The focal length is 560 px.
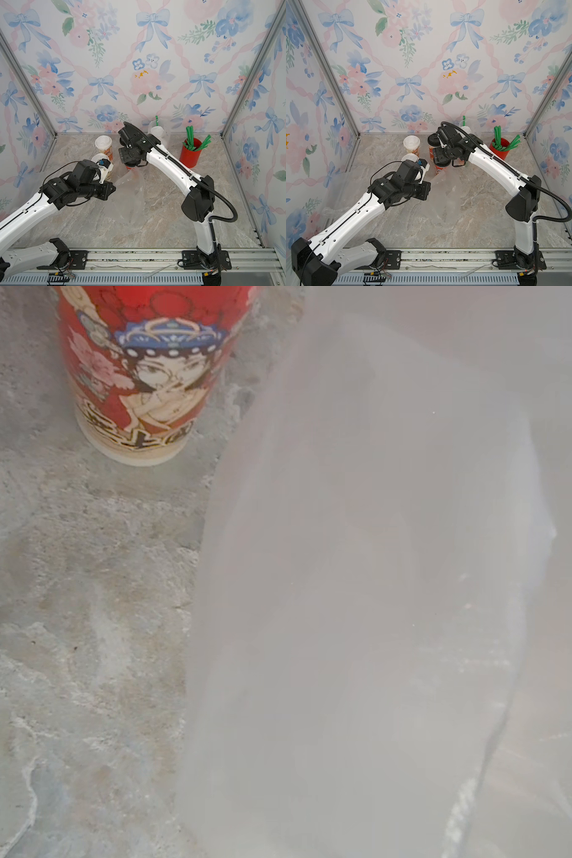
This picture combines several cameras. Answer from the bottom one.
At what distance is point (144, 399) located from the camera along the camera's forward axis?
23.4cm

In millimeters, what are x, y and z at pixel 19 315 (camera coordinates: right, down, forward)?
(-132, -119, 304)

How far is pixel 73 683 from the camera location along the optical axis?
0.273 m

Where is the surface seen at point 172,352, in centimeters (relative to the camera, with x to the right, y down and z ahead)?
(-3.7, -6.9, 20.2)

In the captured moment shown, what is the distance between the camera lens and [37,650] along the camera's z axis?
0.271 meters

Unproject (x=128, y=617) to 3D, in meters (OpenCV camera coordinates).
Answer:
(-0.077, 0.022, 0.287)

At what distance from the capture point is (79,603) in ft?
0.923

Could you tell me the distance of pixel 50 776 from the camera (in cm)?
26.1

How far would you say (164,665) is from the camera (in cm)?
28.6

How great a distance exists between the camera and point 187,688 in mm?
287

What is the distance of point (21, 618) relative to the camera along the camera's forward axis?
0.273 metres

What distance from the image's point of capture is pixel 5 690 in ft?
0.866
